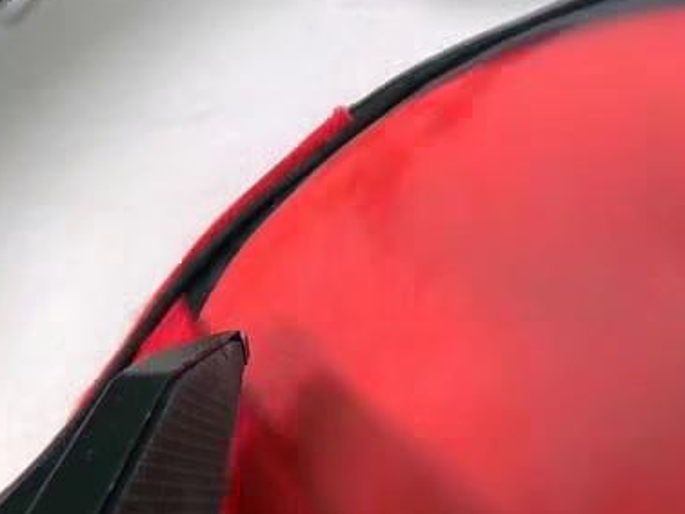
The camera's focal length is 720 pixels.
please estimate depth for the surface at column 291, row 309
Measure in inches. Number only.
4.8
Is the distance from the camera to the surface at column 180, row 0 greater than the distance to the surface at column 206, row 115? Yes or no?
Yes.
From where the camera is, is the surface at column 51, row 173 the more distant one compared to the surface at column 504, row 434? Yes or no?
Yes.
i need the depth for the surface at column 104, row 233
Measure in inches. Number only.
7.0
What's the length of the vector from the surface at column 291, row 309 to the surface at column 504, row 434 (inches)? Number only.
1.7
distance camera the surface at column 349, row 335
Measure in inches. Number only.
4.6
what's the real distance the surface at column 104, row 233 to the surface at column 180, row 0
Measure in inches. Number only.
3.4
